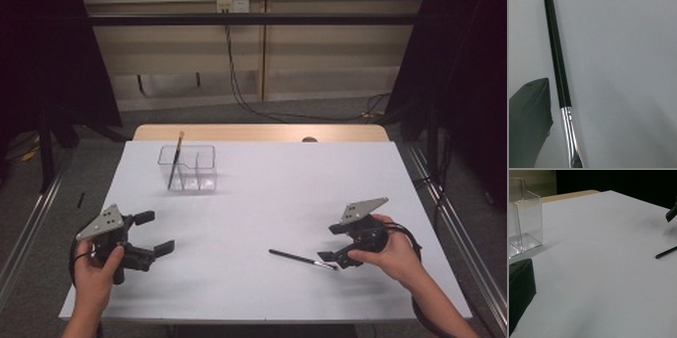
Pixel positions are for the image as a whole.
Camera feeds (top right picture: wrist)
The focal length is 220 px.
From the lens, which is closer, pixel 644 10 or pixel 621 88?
pixel 621 88

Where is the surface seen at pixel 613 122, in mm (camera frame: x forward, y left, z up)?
(137, -13, -25)

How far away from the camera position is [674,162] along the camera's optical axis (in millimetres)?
124

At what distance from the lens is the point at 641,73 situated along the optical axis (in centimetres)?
14.7

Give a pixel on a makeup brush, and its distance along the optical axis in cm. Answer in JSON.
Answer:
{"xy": [562, 93], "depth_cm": 14.4}

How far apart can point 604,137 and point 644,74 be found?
50mm

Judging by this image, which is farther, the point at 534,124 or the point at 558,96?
the point at 558,96

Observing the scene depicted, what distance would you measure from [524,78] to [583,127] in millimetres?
56

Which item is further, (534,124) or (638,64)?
(638,64)

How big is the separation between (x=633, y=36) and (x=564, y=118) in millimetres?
78

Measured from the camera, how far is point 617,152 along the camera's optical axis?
13.0 cm

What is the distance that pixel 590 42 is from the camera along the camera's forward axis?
16.2cm

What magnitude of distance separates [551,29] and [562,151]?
0.09 m

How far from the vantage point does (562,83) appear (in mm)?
147

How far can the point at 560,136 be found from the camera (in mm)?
138

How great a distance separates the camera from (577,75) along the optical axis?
0.501ft

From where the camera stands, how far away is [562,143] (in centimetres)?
13.7

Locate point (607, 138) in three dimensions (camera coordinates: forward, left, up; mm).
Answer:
(134, -9, -34)
